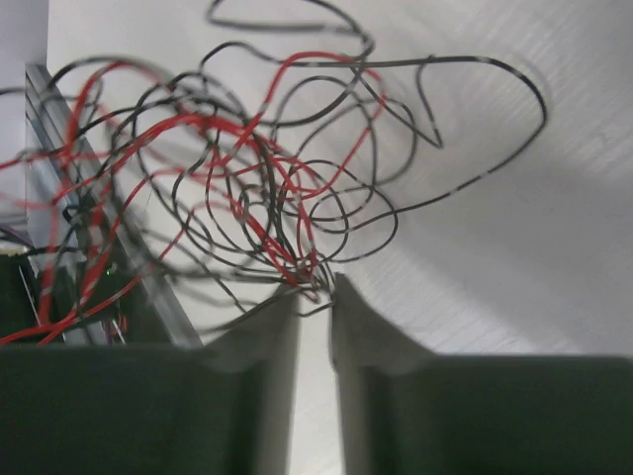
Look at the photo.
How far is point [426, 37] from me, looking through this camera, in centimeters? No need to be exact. around 14 centimeters
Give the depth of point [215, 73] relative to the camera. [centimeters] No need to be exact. around 22 centimeters
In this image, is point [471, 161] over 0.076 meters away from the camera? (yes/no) yes
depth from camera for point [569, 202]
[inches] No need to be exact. around 5 inches
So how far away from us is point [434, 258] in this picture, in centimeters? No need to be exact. around 16 centimeters
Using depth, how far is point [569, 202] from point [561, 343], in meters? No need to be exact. around 0.05 meters
